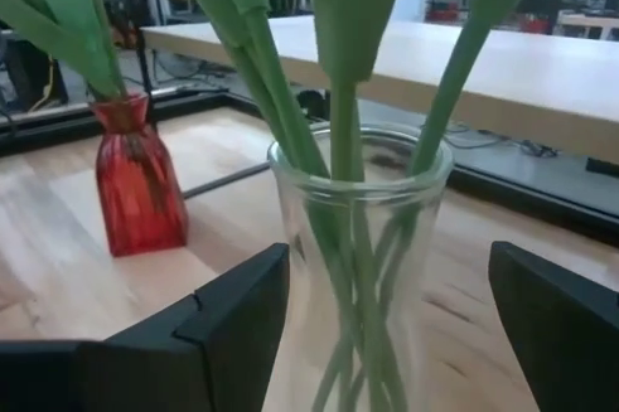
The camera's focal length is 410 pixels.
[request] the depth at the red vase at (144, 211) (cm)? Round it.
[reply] approximately 29cm
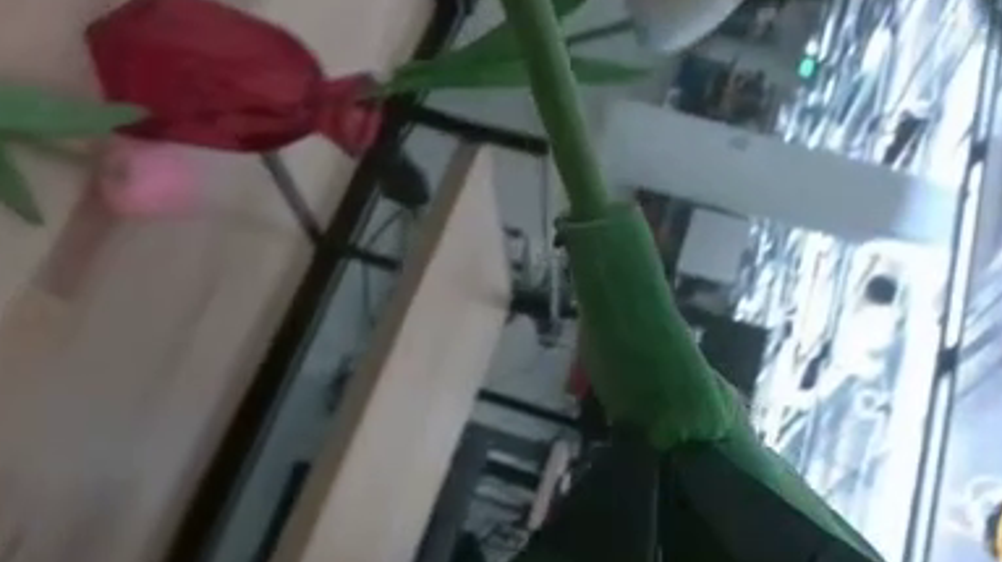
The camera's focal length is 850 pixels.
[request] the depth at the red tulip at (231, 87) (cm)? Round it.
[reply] approximately 35cm
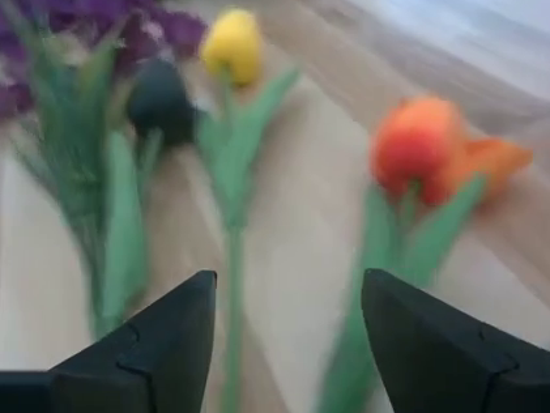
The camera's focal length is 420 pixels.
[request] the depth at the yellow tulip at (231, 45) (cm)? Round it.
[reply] approximately 23cm
